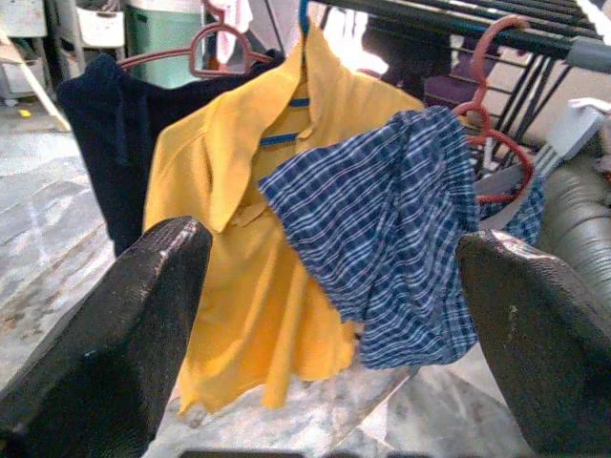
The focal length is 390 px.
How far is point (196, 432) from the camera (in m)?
0.83
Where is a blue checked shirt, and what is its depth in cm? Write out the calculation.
Location: (374, 207)
Endpoints: (318, 282), (479, 214)
Apparent size = √((479 − 318)² + (282 − 214)²) = 175 px
True size ≈ 17.5 cm
Depth = focal length × true size / apparent size = 390 × 17.5 / 175 = 39.0 cm
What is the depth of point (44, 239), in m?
1.21
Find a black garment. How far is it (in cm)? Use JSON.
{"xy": [117, 112], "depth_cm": 42.9}
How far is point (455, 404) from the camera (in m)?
1.02
